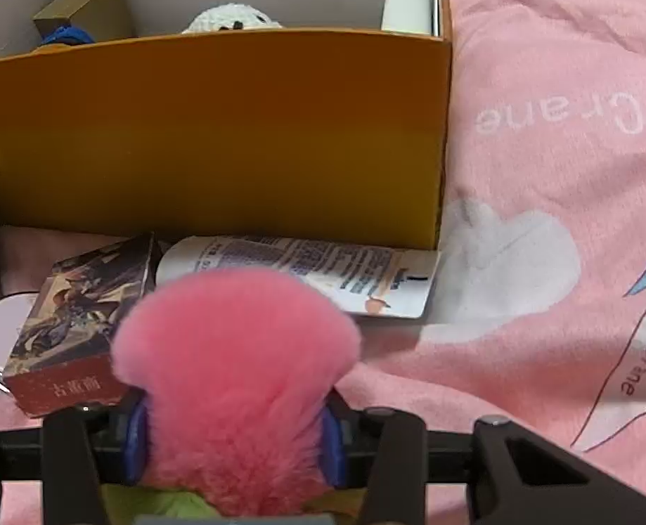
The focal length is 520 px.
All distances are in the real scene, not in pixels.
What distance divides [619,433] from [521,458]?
0.267 ft

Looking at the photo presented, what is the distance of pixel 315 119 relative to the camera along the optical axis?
178mm

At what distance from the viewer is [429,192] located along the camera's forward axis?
19.7cm

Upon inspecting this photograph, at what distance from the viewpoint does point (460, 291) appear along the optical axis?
0.218m

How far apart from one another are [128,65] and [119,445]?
0.138 meters

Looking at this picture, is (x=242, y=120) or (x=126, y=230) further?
(x=126, y=230)

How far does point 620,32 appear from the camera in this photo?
0.284 meters

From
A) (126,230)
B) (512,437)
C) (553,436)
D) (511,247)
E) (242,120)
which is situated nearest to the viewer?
(512,437)

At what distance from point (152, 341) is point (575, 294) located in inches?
6.00

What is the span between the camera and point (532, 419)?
15.8 cm

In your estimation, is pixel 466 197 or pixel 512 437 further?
pixel 466 197

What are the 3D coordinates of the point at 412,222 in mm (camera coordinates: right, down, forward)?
(37, -16, 214)

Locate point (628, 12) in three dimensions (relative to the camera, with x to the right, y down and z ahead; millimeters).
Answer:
(217, -166, 287)

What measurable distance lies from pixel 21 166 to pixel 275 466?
0.206 metres

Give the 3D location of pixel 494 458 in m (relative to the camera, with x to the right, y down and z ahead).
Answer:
(0.029, 0.032, 0.080)

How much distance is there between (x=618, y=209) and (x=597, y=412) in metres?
0.086

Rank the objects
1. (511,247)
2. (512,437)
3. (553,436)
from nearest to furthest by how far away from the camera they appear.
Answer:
(512,437)
(553,436)
(511,247)

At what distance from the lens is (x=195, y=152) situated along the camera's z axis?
0.662 feet

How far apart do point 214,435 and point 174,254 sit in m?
0.133

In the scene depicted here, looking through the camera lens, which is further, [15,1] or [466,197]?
[15,1]

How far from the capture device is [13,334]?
20.9 centimetres

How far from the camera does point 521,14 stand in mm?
302

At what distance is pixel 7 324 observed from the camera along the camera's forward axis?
0.705 ft
